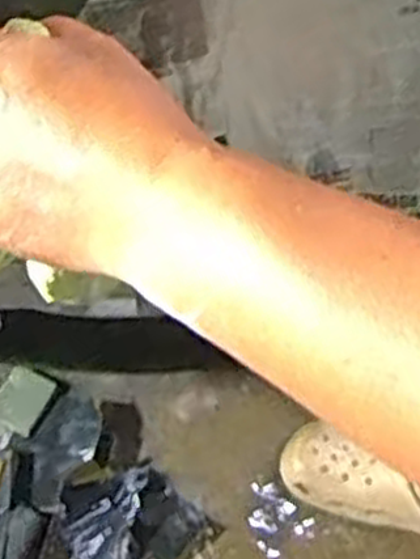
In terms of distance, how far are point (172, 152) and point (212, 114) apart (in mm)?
510

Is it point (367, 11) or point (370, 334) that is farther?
point (367, 11)

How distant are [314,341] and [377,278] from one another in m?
0.026

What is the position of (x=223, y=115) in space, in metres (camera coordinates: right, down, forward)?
(0.011, -0.140, 0.830)

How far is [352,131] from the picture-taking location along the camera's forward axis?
85.3 cm

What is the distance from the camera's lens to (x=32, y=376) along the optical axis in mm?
1203

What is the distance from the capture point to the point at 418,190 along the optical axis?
35.68 inches

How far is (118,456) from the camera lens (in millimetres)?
1149

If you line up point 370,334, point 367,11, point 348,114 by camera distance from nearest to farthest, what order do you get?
point 370,334, point 367,11, point 348,114

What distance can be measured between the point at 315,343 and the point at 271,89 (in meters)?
0.543

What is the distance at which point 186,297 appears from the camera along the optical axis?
1.054 ft

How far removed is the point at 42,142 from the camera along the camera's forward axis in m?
0.342

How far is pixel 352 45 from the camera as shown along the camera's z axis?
2.546ft

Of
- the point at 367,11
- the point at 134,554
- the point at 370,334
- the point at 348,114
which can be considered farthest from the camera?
the point at 134,554

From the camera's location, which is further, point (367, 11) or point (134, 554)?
point (134, 554)

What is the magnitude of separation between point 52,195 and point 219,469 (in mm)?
882

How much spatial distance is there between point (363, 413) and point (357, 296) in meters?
0.034

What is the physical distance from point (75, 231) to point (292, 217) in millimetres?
85

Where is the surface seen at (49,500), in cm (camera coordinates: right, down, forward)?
(-18.6, 25.5, 112.1)

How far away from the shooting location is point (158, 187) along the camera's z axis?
0.323 meters

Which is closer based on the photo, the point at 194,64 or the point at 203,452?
the point at 194,64

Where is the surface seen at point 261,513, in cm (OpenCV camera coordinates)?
(5.9, 27.6, 117.4)

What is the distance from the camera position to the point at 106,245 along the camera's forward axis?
34.1 cm
